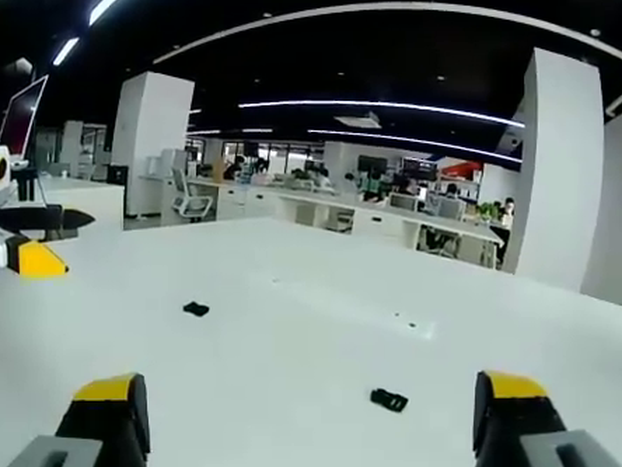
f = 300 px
What's the camera depth reading for pixel (387, 124)? No need to be exact.
About 5.3 m.
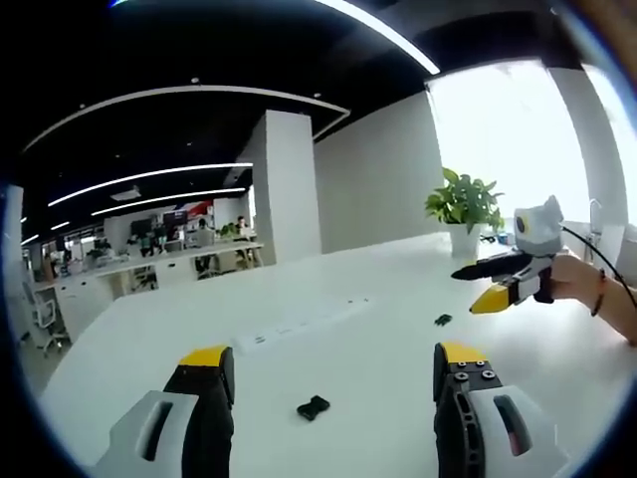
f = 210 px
What's the camera depth reading for pixel (293, 223)? No need to be exact.
About 3.0 m.
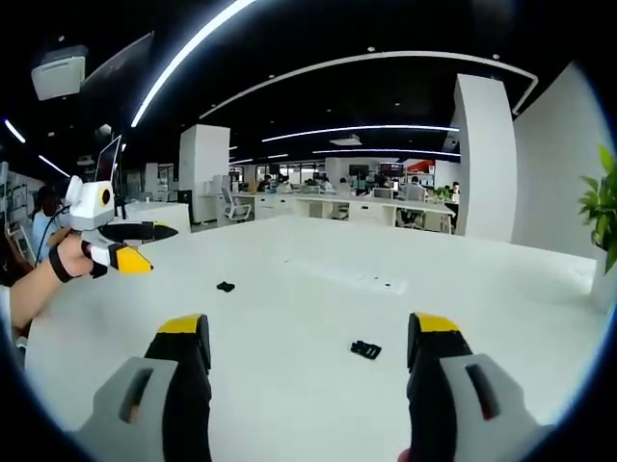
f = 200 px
What's the camera depth reading for pixel (424, 103)? No need to be exact.
About 2.8 m.
